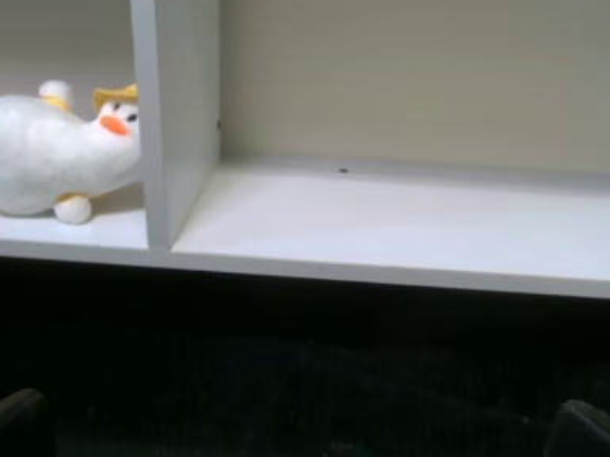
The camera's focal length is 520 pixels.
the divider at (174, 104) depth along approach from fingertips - 22.8 cm
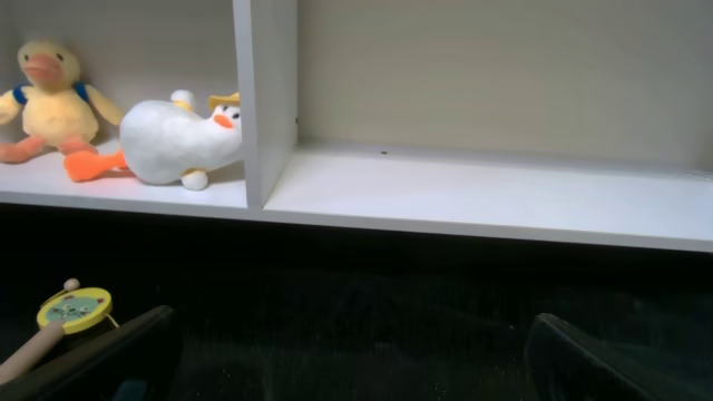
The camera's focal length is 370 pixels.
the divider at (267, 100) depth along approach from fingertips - 23.8 cm
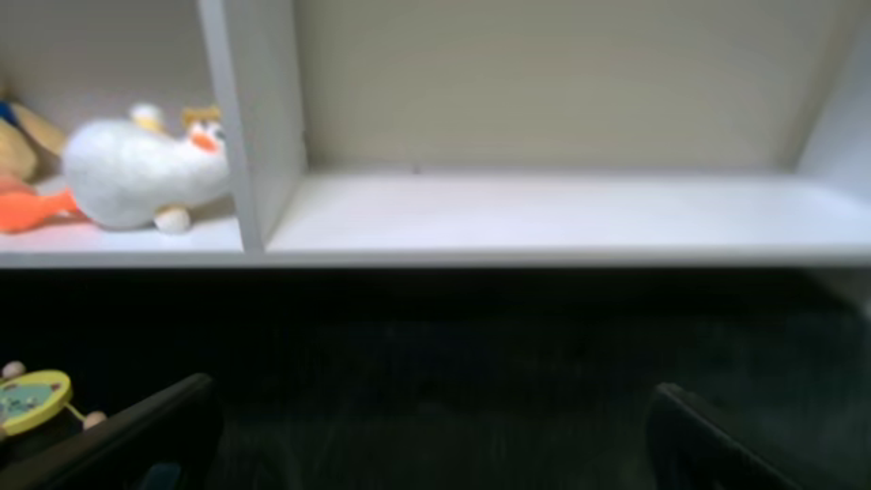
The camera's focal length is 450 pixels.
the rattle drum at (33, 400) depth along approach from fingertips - 12.1 cm
